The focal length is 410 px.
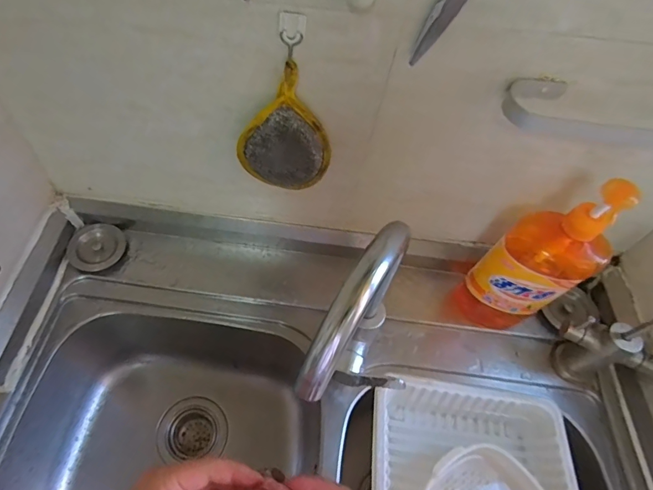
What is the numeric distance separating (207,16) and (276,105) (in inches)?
4.04

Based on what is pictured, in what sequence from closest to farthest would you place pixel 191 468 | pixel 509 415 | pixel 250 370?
pixel 191 468 < pixel 509 415 < pixel 250 370

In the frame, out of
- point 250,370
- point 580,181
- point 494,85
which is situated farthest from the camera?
point 250,370

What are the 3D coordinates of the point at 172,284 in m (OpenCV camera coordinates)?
(-0.237, 0.061, 0.607)

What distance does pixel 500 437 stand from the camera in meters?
0.613

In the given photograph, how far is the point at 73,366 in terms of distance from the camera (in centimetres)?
58.4

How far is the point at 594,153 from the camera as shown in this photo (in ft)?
1.610

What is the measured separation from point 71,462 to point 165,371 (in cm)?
18.6

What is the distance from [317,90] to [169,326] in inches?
19.38

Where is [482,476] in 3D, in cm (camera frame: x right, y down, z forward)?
(20.6, 30.9, 57.0)

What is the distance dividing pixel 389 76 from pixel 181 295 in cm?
42.1

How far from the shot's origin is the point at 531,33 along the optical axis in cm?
37.8

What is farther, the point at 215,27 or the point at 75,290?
the point at 75,290

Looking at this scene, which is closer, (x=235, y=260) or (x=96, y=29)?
(x=96, y=29)

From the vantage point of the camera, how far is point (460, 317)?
2.087 feet

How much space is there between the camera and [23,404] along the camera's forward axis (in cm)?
48.8

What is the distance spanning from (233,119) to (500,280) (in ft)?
1.266

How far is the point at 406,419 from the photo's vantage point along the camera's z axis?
0.603 m

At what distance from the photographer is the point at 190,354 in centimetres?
71.0

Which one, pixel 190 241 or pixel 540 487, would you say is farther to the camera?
pixel 190 241

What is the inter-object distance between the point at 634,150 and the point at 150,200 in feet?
1.999

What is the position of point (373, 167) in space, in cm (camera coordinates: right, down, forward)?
(5.7, -9.8, 52.3)

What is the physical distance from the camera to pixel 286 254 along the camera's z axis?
0.654 metres
